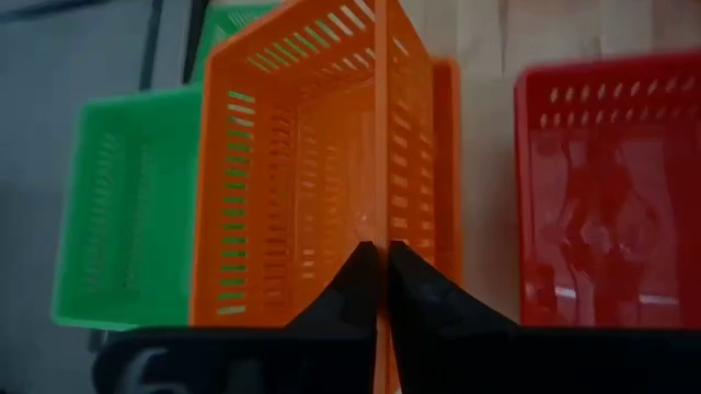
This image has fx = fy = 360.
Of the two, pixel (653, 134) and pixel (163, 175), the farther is pixel (163, 175).
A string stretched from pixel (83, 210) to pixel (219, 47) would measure 0.162 meters.
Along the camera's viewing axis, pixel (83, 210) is 0.243 meters out.
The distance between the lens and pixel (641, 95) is 0.177 meters.
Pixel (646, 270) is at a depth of 0.192 meters.
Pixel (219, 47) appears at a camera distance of 0.173 meters.
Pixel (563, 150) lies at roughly 0.212 meters from the camera.
